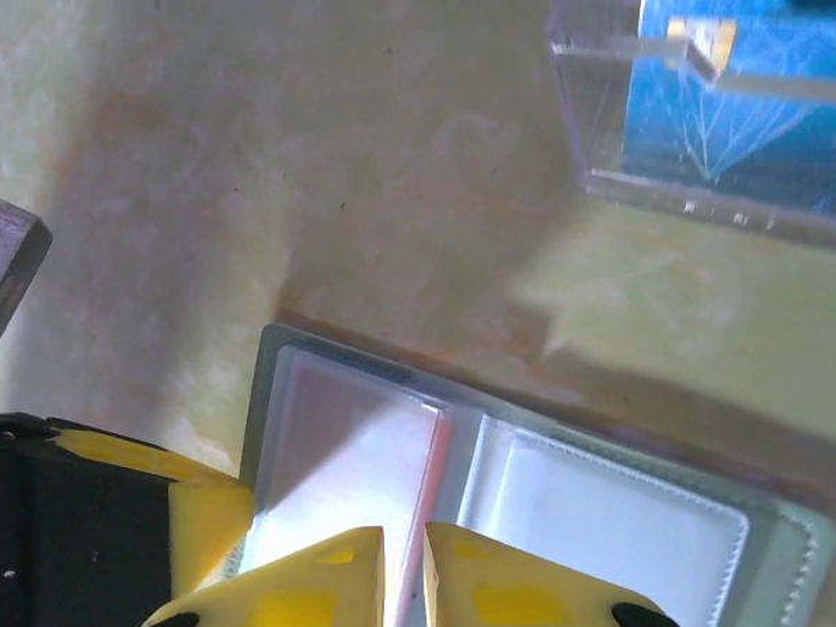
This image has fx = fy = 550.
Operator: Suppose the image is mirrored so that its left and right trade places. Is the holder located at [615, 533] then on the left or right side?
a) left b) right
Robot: a)
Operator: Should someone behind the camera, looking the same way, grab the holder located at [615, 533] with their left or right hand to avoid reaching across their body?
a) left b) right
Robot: b)
